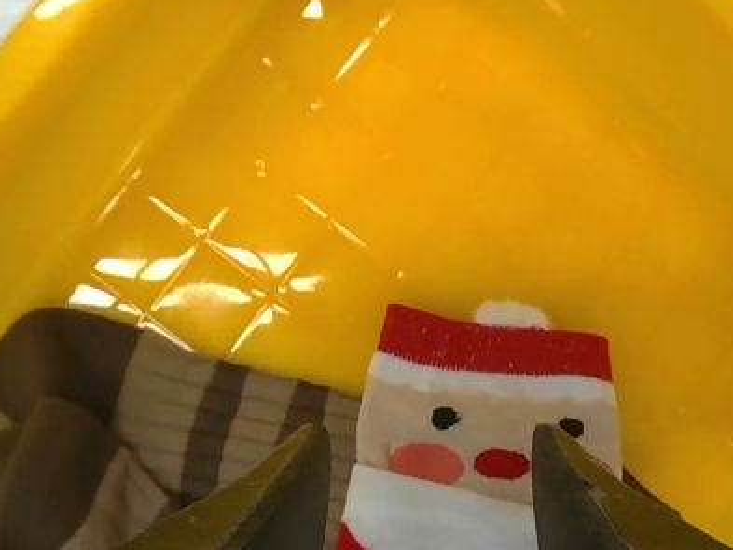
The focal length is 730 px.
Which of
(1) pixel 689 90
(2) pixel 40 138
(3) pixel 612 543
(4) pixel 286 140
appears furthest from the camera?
(4) pixel 286 140

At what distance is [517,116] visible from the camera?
233 mm

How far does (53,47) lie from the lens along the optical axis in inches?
6.62

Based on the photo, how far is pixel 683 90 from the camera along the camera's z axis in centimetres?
20.7

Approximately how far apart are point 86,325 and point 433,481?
0.109 meters

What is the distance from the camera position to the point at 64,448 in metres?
0.203

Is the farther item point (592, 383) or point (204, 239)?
point (204, 239)

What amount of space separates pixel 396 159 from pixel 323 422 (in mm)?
84

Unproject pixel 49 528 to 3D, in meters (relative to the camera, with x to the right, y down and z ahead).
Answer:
(-0.084, 0.068, 0.197)

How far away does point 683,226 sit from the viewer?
234mm

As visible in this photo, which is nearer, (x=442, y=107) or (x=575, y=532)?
(x=575, y=532)

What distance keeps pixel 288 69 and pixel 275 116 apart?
0.015m

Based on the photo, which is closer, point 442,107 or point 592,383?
point 592,383

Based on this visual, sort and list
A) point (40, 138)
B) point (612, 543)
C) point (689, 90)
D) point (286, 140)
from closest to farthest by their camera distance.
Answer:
point (612, 543) → point (40, 138) → point (689, 90) → point (286, 140)

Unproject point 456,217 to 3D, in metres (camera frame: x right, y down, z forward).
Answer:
(0.029, -0.018, 0.231)

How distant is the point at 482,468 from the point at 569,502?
3.98 inches

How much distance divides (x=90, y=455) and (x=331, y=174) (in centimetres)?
10.6

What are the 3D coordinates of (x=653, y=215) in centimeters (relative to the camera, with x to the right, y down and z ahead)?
(9.4, -2.0, 23.3)

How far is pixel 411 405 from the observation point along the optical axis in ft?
0.681

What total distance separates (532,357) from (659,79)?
89mm

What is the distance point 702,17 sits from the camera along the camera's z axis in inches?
7.21

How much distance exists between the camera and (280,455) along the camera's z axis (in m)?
0.120

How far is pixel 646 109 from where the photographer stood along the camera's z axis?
0.223m
